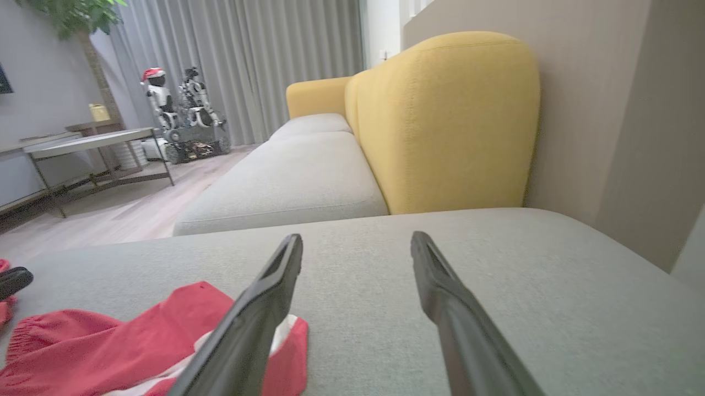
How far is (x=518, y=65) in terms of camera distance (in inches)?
20.32

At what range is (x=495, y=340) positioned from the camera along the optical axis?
0.209 ft

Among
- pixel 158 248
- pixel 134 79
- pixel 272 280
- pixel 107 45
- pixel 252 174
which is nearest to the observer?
pixel 272 280

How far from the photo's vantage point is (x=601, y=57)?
16.93 inches

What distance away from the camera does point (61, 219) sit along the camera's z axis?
1.756 m

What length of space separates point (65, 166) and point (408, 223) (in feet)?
9.829

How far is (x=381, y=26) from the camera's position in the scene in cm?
212.4

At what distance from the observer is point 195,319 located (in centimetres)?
21.3

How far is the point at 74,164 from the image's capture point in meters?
2.211

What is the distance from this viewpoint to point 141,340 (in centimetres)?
20.5

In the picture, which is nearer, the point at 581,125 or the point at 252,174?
the point at 581,125

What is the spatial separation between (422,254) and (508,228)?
394 millimetres

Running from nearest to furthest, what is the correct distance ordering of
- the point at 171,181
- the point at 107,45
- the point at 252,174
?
the point at 252,174
the point at 171,181
the point at 107,45

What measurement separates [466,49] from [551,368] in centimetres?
54.2

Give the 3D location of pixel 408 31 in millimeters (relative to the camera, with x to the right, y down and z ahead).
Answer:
(308, -1048, 1482)

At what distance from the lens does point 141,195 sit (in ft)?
6.697

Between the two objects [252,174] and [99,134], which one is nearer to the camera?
[252,174]

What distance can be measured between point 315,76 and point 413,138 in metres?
3.405

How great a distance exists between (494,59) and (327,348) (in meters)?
0.583

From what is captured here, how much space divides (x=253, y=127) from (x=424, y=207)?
3.610 m

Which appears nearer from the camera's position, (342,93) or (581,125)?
(581,125)

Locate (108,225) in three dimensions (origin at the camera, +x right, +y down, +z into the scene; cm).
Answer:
(-145.9, 3.0, 158.0)

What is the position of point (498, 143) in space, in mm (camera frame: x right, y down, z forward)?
(308, -162, 570)
